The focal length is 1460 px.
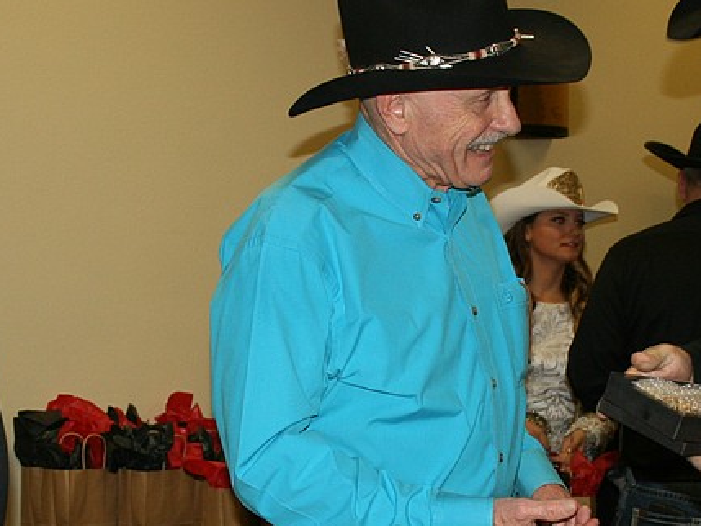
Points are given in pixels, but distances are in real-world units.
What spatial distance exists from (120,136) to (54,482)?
0.97 metres

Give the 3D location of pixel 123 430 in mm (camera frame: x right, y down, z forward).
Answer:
(-509, 377, 3276)

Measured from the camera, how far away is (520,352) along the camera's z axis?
2.31 metres

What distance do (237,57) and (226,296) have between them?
220 cm

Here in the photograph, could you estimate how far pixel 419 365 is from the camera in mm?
2007

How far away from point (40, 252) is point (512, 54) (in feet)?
5.86

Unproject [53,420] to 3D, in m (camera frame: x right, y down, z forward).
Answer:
(-0.66, 0.35, 3.26)

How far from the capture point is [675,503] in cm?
326

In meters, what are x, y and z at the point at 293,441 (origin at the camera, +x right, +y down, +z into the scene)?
(-0.07, 0.24, 1.91)

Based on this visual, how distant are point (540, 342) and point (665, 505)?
116cm

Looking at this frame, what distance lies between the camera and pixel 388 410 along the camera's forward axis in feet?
6.56

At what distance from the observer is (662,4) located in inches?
239

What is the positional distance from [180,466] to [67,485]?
254 millimetres

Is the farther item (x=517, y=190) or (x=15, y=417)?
(x=517, y=190)

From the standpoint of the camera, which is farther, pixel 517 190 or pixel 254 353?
pixel 517 190

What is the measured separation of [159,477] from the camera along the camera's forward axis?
10.9 ft

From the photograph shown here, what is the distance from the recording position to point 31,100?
140 inches

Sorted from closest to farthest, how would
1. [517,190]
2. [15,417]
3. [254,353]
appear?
[254,353]
[15,417]
[517,190]

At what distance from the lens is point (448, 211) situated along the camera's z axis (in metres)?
2.16

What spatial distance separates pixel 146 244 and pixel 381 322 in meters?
1.99

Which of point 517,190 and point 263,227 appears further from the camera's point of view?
point 517,190

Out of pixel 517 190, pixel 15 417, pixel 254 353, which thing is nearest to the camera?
pixel 254 353

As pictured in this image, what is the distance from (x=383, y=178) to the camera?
2091 mm
